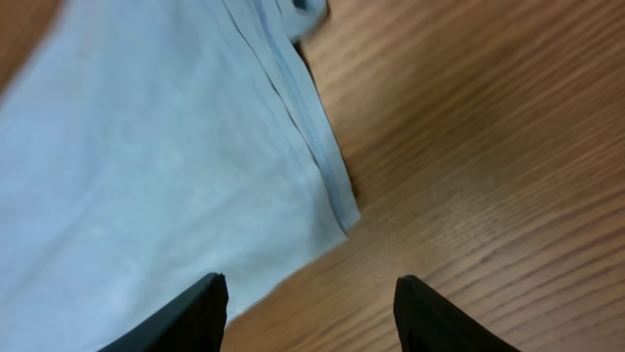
The blue fabric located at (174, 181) lies ahead of the gripper tips, along the gripper axis, by 12.7 cm.
Horizontally, the blue fabric is offset from the gripper to the left.
